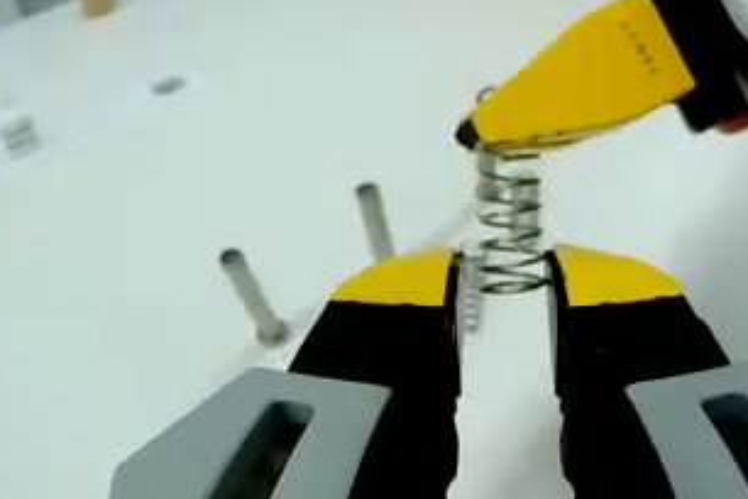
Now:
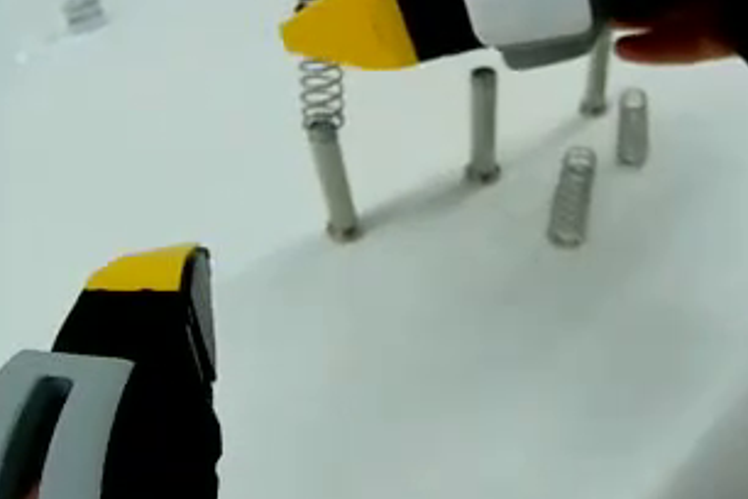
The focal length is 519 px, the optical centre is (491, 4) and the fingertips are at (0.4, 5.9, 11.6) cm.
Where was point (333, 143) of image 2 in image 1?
[244, 268]
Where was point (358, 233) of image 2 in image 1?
[284, 336]
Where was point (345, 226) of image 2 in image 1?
[273, 332]
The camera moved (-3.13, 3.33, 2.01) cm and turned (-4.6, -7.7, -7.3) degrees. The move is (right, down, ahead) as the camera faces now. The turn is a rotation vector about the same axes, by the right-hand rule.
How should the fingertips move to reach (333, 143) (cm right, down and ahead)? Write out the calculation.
Match in image 1: (244, 268)
Lens distortion: too large to triangulate
Depth by eye: about 18.0 cm
Right of the camera: about -5.8 cm
Down from the camera: about 5.1 cm
Offset = (right, down, depth) - fingertips = (-5.8, 5.1, 18.0) - (0.4, 5.9, 11.6) = (-6.2, -0.8, 6.4) cm
Would closing now pinch that exact spot? no
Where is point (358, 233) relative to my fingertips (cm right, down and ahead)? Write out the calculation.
Match in image 1: (284, 336)
Lens distortion: too large to triangulate
Depth by eye: about 20.4 cm
Right of the camera: about -5.8 cm
Down from the camera: about 9.9 cm
Offset = (right, down, depth) - fingertips = (-5.8, 9.9, 20.4) - (0.4, 5.9, 11.6) = (-6.2, 4.0, 8.8) cm
Would closing now pinch that exact spot? no
